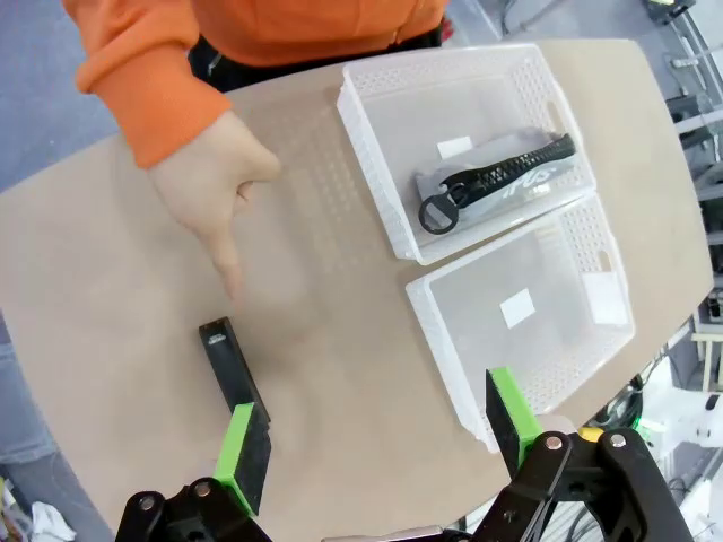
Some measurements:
Depth order question: does the point at (49, 483) come after the black stapler @ (228, 364) going away from the camera? (Y/N) -> Y
Depth order question: does the point at (94, 365) come after the point at (365, 24) going away from the camera? (Y/N) -> N
Depth order question: does the point at (519, 32) come after the point at (210, 383) going away from the camera? (Y/N) -> Y
Find the depth of the point at (347, 311). I need it in cm. Roughly is fine. Don't use digits. -> Forty-six centimetres
How far away from the viewer does the point at (548, 76) sit? I need it in cm. Roughly is fine. Don't use digits. -> Forty-nine centimetres
Please determine how far apart the point at (49, 483) and the black stapler @ (228, 364) are. I need it in cm. Roughly is fine. Don't use digits. -> One hundred twenty-two centimetres
need distance the point at (210, 383) to the point at (347, 311)
I need it in cm. Roughly is fine. Don't use digits. -> Seventeen centimetres
What is the direct line distance between the point at (94, 365) and the point at (519, 32)? I need it in cm. Roughly is fine. Don't use digits. -> Two hundred three centimetres
